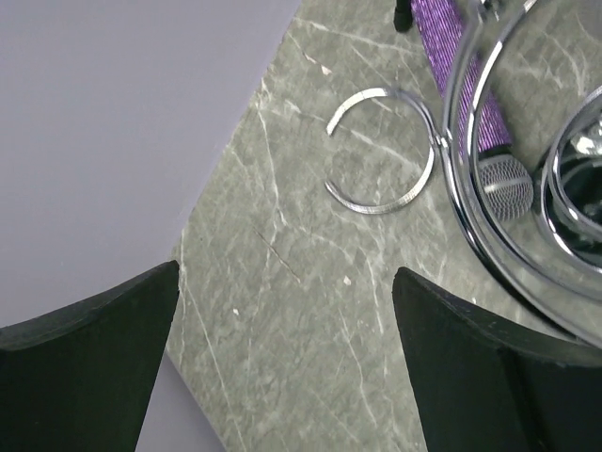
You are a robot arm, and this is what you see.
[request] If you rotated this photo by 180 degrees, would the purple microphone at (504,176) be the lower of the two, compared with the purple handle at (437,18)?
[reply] no
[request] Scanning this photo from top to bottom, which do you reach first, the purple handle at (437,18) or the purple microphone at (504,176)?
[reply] the purple handle
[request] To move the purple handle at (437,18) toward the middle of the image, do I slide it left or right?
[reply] left
